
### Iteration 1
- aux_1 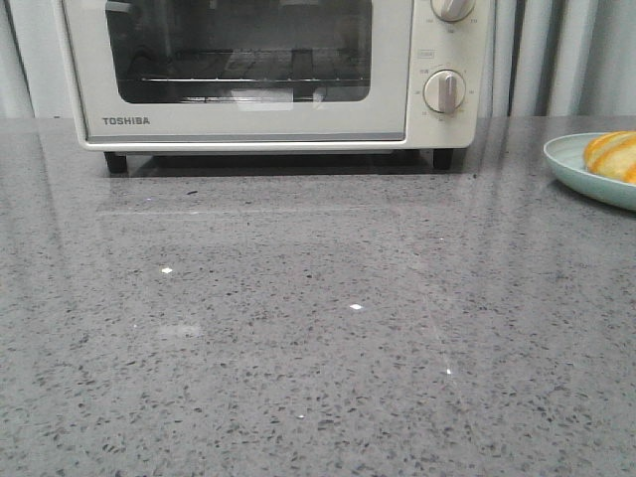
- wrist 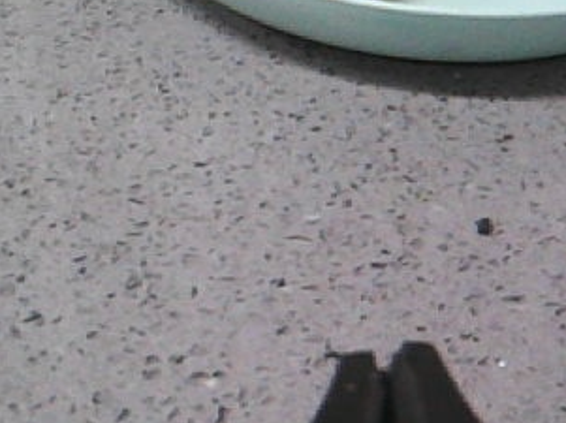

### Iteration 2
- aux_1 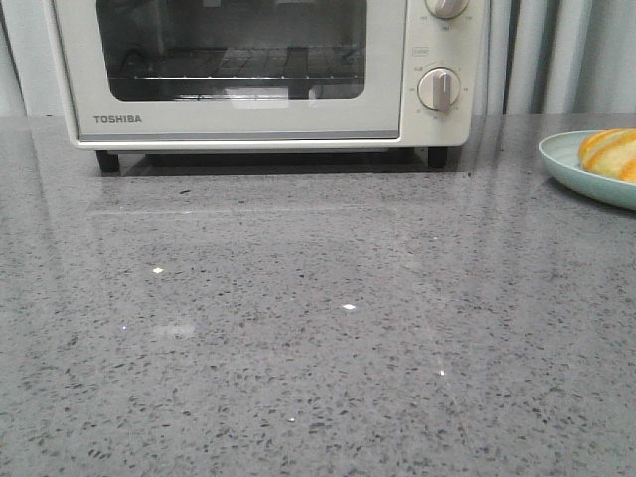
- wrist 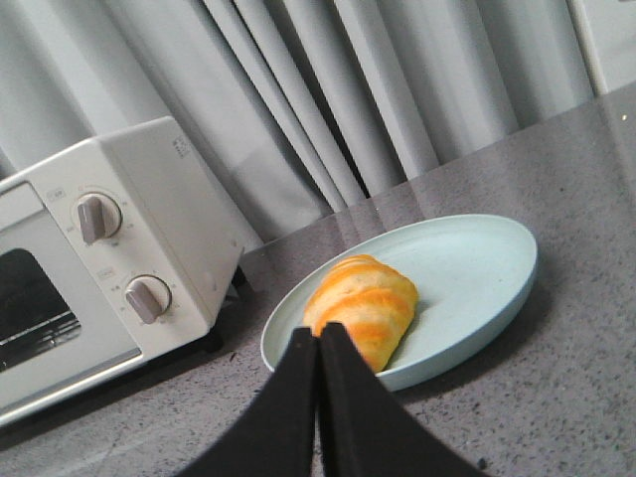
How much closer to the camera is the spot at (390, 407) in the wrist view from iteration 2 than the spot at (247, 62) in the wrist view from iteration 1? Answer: 17.0 cm.
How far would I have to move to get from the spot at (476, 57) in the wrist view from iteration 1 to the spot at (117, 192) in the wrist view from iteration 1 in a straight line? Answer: ~9.7 cm.
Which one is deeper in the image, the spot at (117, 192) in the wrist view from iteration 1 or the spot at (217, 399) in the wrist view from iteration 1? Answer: The spot at (117, 192) in the wrist view from iteration 1.
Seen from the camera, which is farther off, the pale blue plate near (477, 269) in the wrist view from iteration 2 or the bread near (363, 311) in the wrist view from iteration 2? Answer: The pale blue plate.
